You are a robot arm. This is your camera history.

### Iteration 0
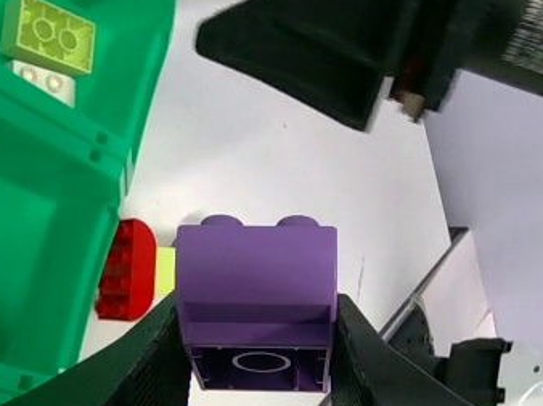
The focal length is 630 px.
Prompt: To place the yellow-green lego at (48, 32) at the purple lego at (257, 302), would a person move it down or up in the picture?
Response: down


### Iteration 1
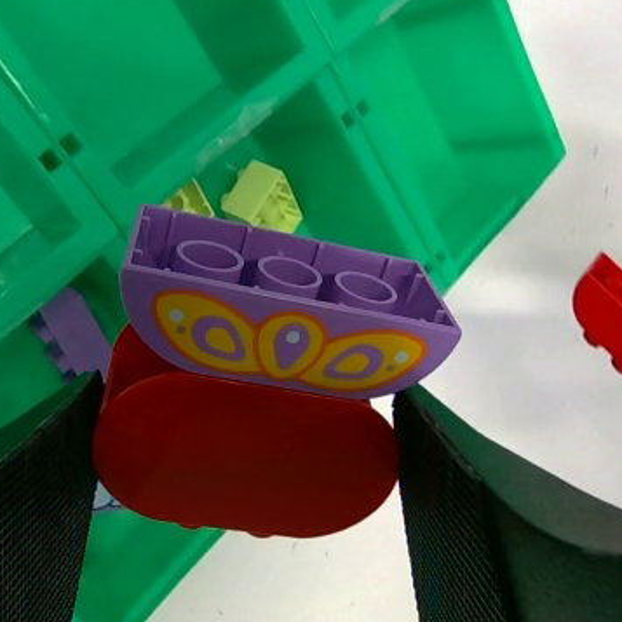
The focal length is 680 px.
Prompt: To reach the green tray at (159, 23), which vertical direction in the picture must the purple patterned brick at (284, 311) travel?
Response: up

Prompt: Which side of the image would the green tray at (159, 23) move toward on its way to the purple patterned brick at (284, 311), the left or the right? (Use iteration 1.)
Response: right

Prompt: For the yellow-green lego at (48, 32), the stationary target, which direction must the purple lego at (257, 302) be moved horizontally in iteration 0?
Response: left

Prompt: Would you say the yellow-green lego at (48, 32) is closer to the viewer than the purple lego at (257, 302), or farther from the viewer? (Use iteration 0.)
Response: farther

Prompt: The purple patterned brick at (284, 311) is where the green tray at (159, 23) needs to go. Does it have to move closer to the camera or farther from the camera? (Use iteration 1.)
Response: closer

